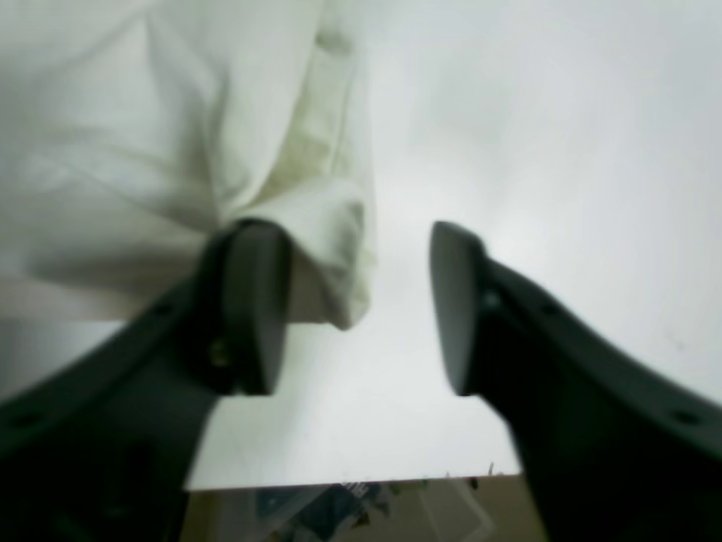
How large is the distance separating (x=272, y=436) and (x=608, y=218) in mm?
211

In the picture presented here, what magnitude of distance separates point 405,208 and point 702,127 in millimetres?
178

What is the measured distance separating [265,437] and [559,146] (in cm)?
20.7

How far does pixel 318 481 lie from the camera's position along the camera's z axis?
21.4 centimetres

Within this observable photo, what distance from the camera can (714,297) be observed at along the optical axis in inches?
10.02

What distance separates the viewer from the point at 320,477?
214 millimetres

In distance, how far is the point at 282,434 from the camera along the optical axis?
0.670 ft

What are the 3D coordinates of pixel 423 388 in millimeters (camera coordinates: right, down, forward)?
(33, 62, 218)

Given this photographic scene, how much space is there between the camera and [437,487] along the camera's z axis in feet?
3.52

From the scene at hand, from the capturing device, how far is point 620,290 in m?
0.24

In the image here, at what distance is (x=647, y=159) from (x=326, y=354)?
0.20 meters

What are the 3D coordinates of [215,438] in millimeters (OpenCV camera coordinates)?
(-69, 80, 195)

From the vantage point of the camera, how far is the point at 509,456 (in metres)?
0.24

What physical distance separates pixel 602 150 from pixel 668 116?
4.4cm

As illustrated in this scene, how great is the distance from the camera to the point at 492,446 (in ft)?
0.77

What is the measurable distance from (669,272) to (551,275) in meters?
0.08

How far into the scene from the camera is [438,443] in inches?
8.93

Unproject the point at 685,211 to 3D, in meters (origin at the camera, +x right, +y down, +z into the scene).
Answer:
(0.186, -0.034, 0.237)
